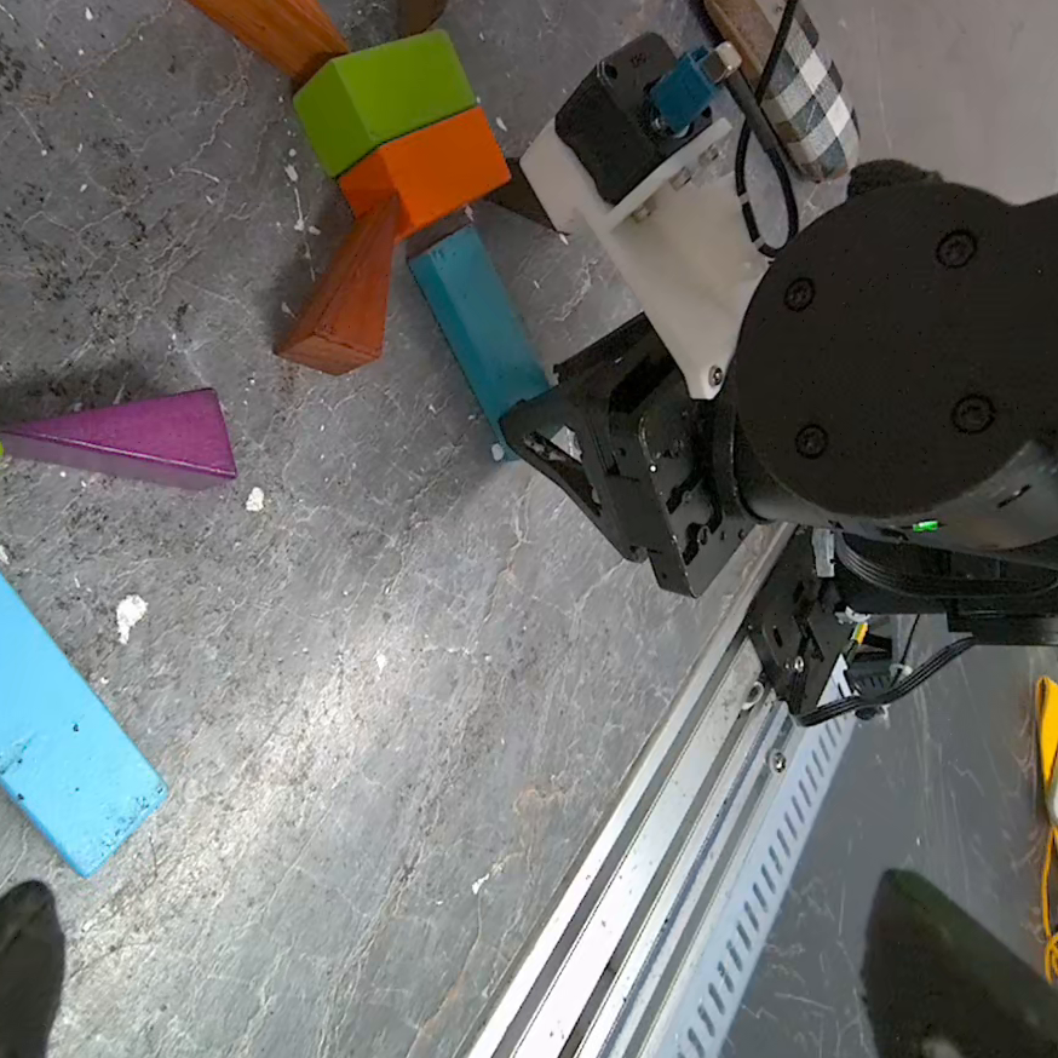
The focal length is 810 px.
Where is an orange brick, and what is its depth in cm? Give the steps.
Location: (438, 165)
Edge pixels: (353, 211), (495, 140)
Size in pixels = √((495 − 353)² + (211 − 140)²) = 159 px
Real size ≈ 6.3 cm
Distance = focal length × real size / size in pixels = 810 × 6.3 / 159 = 32.1 cm
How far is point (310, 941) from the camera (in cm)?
26.1
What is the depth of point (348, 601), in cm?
28.5
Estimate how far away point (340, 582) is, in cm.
28.4
